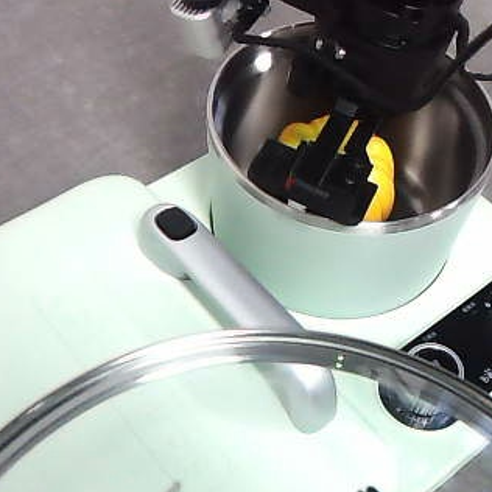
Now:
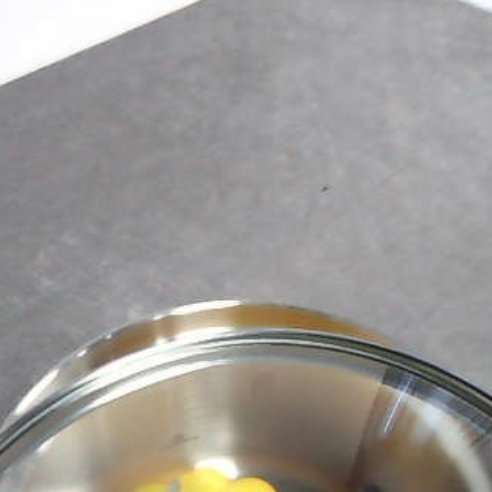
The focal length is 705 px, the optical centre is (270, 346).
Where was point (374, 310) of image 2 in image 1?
hidden
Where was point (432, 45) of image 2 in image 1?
out of view
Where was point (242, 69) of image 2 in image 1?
out of view
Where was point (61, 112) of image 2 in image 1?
out of view
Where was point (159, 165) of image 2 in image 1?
out of view
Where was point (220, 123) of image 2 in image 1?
out of view
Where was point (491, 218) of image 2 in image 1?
out of view
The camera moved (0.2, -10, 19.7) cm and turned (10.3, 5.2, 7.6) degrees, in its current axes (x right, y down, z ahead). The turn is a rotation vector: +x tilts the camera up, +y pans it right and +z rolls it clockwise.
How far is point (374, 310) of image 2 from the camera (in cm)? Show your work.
Same point in image 1: hidden, so can't triangulate
Estimated depth ≈ 45.3 cm
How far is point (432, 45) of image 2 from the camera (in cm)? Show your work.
Same point in image 1: out of view, so can't triangulate
Estimated depth ≈ 70.3 cm
